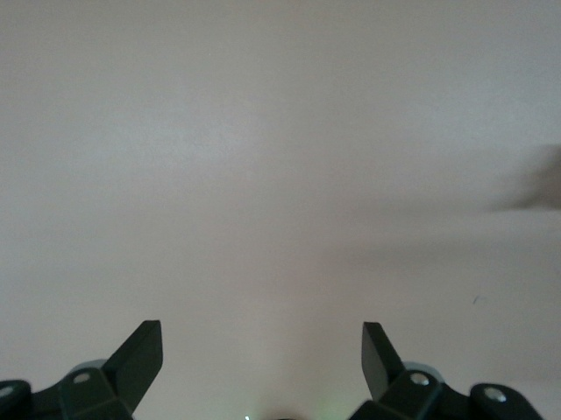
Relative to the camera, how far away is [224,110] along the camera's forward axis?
621 mm

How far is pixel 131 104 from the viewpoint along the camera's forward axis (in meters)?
0.626

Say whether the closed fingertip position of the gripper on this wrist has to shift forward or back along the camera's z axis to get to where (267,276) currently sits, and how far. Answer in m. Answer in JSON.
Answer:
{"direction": "forward", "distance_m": 0.500}

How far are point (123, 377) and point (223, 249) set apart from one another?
1.793 feet

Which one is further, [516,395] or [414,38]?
[414,38]

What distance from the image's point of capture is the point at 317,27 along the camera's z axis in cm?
59.5

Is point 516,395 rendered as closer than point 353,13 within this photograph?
Yes

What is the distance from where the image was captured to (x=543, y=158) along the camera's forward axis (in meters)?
0.611

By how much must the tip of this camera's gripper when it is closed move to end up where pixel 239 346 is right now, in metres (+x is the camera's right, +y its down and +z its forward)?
(-0.078, 0.207, 0.523)

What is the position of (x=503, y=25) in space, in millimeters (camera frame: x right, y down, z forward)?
(381, -326, 583)

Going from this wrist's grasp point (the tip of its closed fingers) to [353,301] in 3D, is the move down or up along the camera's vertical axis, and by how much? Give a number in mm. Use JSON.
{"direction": "down", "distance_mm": 109}

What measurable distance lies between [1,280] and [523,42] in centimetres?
108.8

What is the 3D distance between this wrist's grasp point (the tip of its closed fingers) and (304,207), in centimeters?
48.5

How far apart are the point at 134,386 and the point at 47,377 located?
2.599ft

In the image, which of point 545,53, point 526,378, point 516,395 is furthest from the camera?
point 526,378

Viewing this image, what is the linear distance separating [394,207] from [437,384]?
0.559m

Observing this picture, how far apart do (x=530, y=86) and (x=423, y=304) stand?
43.9 cm

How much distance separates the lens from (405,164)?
62.2 centimetres

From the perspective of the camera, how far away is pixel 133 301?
683mm

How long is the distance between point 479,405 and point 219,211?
0.586 meters

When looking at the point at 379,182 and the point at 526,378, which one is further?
the point at 526,378

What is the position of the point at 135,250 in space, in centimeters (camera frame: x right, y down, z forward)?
(-29.1, 7.3, 66.7)

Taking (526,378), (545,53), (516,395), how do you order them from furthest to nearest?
(526,378), (545,53), (516,395)

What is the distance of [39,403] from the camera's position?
0.101m

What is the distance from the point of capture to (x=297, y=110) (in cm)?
61.6

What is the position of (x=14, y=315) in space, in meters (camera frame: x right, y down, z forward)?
(-0.556, 0.211, 0.697)

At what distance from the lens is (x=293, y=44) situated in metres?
0.600
